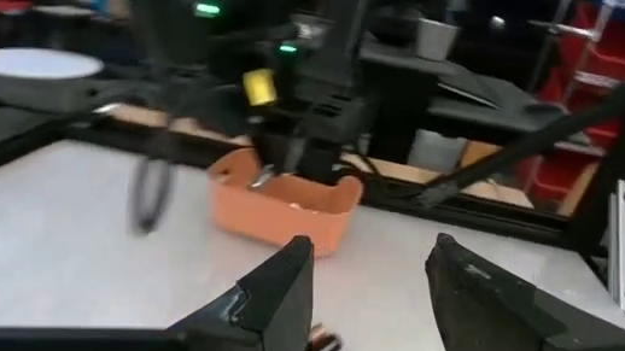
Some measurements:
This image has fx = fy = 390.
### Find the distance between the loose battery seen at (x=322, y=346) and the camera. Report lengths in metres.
0.288 metres

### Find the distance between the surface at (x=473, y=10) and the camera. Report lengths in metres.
2.355 metres

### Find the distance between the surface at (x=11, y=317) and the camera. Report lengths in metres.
0.285 metres

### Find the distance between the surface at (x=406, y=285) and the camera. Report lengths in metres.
0.386 metres

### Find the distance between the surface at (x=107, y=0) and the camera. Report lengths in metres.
2.017 metres

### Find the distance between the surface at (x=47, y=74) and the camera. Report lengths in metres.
1.425 metres

